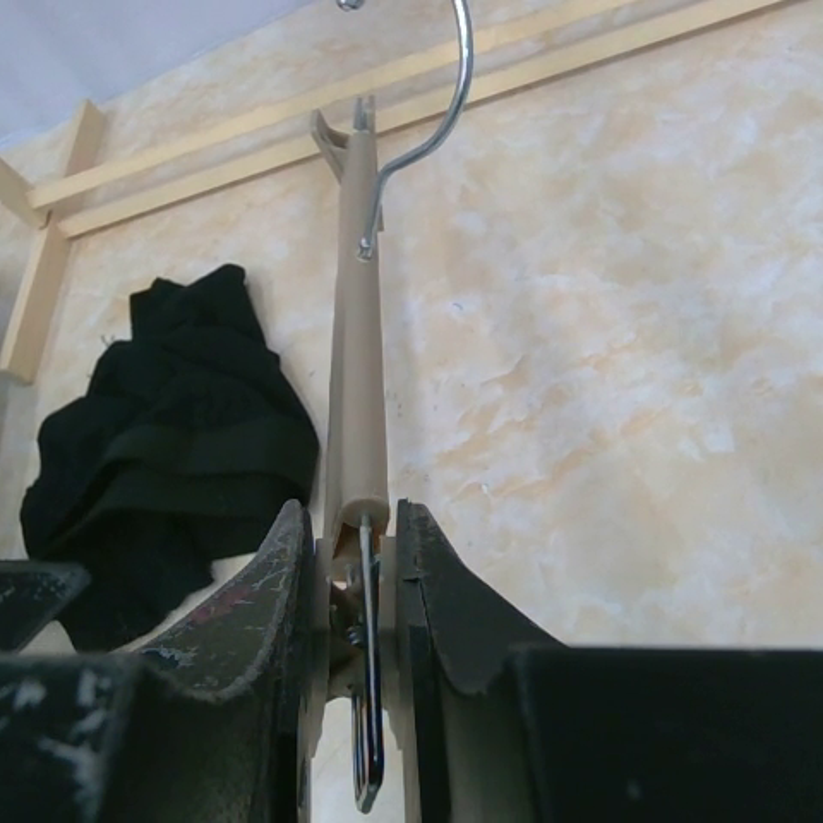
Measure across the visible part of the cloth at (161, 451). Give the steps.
Physical size ≈ 17.7 cm
Opposite edges: (20, 519), (291, 390)
Apparent size = √((291 - 20)² + (519 - 390)²) = 300 px
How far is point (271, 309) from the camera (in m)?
0.460
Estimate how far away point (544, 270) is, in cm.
39.3
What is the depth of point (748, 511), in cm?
30.1
